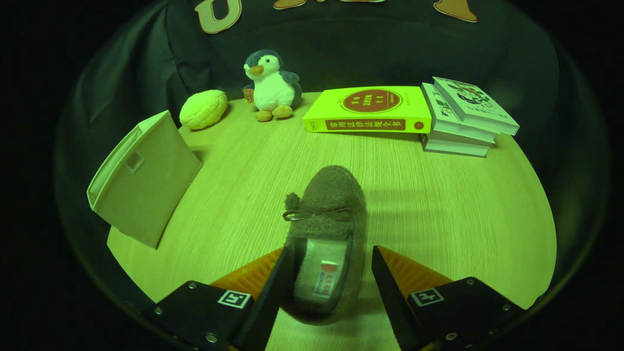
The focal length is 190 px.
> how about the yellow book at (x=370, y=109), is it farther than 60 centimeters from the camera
no
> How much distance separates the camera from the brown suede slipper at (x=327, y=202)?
The brown suede slipper at (x=327, y=202) sits about 20.9 centimeters away.
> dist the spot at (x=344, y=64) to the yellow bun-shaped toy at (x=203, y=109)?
48.5 centimeters
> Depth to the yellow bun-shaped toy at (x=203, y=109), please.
Close to 48.8 centimeters.
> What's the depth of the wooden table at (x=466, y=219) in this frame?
I'd estimate 21.1 centimeters.
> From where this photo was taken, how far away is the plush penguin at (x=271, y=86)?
Approximately 43.0 centimeters.
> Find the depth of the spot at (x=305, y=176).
33.5 centimeters, roughly.
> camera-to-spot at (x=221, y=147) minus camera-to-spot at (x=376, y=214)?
The spot at (x=221, y=147) is farther by 19.8 centimeters.
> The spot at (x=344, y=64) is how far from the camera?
52.7 centimeters.
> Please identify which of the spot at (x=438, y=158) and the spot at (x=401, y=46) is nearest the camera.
Should be the spot at (x=438, y=158).
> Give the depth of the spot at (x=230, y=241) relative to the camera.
Roughly 26.9 centimeters from the viewpoint.
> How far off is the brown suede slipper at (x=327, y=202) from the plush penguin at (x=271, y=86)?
Somewhere around 38.9 centimeters.
